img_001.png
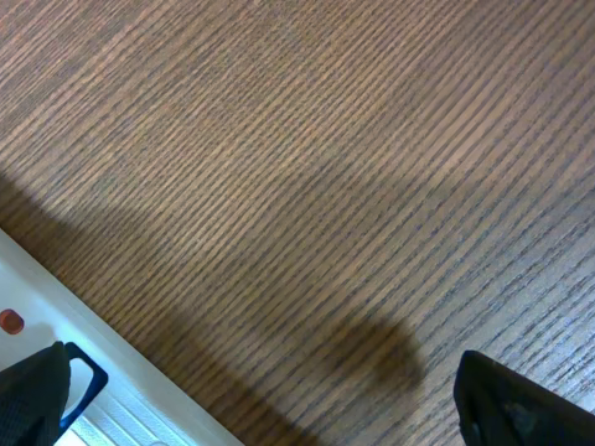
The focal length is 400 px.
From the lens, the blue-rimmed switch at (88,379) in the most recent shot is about 0.100 m away.
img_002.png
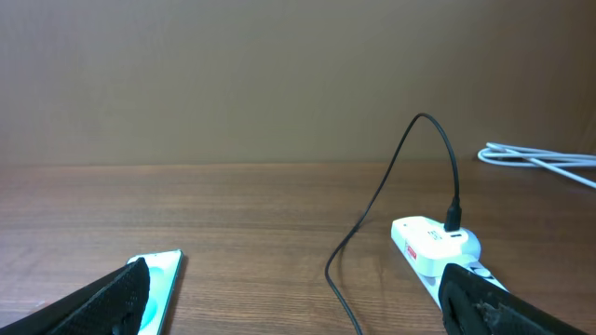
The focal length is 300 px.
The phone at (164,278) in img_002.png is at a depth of 0.340 m.
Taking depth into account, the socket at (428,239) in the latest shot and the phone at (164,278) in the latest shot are 0.291 m apart.
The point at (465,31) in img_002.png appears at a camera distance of 0.506 m.
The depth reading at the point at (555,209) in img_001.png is 0.116 m.
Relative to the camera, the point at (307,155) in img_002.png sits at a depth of 0.635 m.
